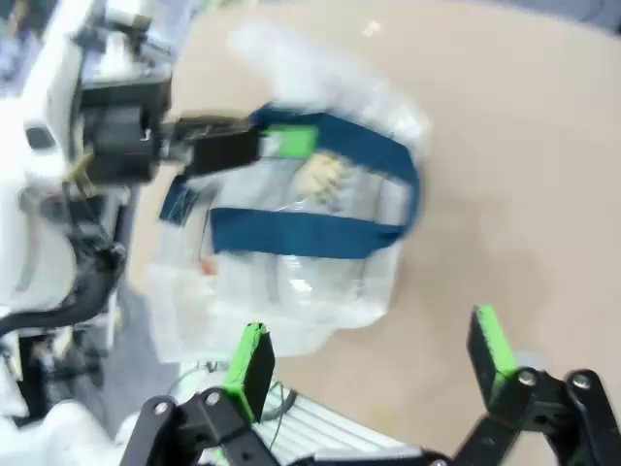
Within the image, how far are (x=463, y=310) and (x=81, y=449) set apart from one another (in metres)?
0.578

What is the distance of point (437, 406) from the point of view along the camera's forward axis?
38.3 centimetres

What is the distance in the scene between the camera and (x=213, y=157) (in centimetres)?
25.1

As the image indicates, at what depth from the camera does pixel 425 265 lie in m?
0.410

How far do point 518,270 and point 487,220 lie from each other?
2.76 inches

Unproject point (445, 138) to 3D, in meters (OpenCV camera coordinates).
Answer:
(0.165, -0.129, 0.413)

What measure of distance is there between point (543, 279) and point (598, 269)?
0.076 m

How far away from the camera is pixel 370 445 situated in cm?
40.6

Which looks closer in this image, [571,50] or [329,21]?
[571,50]

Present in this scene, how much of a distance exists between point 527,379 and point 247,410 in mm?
80

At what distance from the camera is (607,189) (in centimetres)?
32.4

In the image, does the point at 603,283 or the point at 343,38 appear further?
the point at 343,38

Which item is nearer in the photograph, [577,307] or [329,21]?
[577,307]

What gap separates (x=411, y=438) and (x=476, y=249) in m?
0.250

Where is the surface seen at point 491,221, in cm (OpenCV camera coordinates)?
(21.0, -2.2, 38.3)

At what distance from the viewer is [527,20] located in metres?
0.372

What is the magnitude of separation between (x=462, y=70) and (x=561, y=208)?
0.222 metres

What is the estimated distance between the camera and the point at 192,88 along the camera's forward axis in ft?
1.936

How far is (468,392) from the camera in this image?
14.62 inches

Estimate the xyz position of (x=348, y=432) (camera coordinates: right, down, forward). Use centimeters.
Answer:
(4.4, 25.4, 41.8)

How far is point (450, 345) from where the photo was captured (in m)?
0.387
